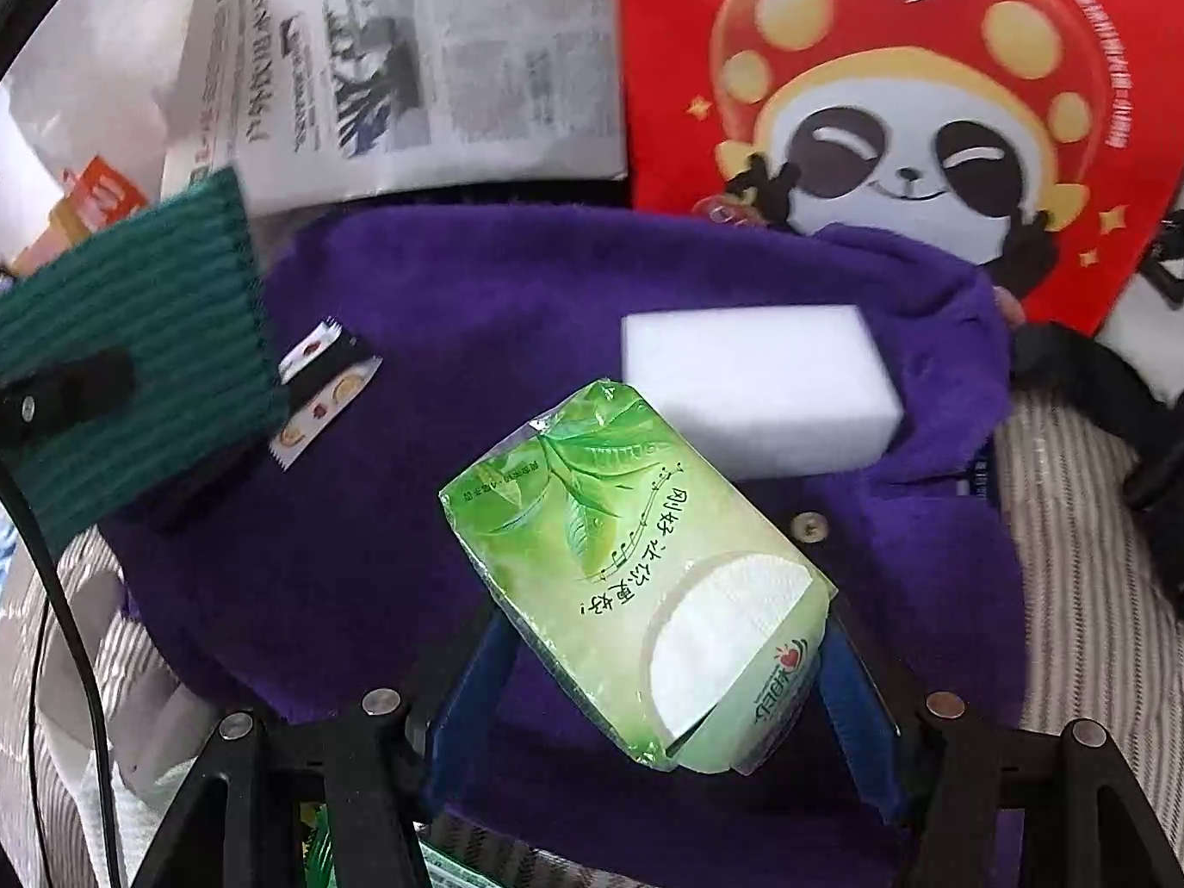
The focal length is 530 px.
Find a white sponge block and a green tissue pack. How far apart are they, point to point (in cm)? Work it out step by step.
White sponge block: at (770, 390), depth ~ 14.9 cm
Green tissue pack: at (654, 592), depth ~ 10.1 cm
Gap in the image plane ~ 5.6 cm
Depth gap = 14.9 - 10.1 = 4.8 cm
Distance = sqrt(gap in the image plane**2 + depth gap**2) = sqrt(5.6**2 + 4.8**2) = 7.4 cm
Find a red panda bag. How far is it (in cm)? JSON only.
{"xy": [961, 63], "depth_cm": 11.9}
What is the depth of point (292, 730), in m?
0.065
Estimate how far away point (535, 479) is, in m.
0.114
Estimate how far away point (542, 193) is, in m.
0.219
